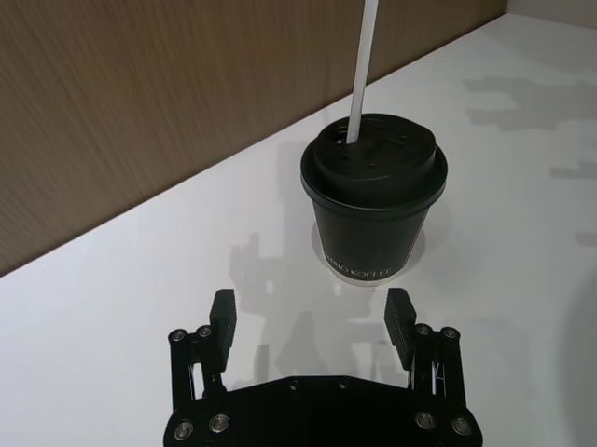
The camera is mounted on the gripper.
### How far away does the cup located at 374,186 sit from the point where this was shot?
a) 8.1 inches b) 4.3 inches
a

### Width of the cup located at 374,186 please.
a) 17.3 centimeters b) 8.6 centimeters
b

